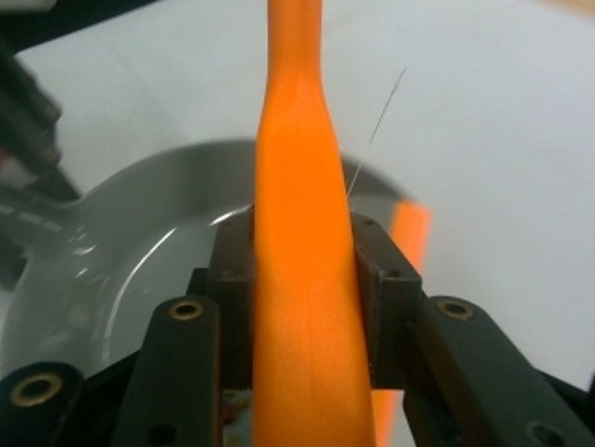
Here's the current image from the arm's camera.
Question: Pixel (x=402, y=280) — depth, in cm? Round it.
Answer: I'd say 8 centimeters.

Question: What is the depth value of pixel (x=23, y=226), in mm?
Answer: 165 millimeters or so.

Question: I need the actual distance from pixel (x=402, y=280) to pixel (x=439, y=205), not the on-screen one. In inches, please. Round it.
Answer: Roughly 6 inches.

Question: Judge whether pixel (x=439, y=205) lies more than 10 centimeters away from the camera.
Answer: Yes

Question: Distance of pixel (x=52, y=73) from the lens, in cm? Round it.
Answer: Approximately 31 centimeters.

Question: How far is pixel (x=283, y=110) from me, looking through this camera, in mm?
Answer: Roughly 119 millimeters.

